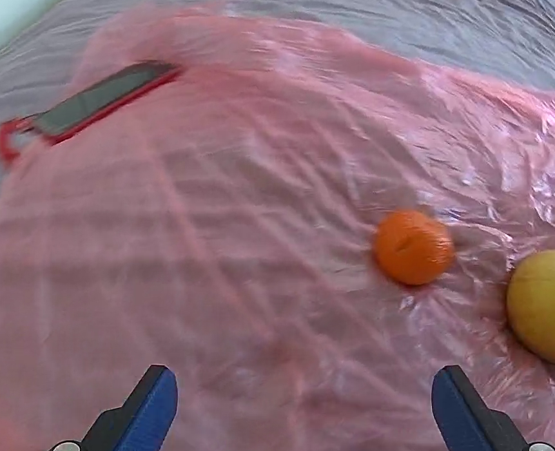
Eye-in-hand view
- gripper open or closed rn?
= The gripper is open.
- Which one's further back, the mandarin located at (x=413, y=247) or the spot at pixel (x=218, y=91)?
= spot at pixel (x=218, y=91)
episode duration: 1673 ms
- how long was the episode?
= The episode lasted 1673 ms.
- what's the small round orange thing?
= a small citrus fruit, like a mandarin
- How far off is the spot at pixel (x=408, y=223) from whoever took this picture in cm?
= 21.1
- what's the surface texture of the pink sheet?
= wrinkled and shiny
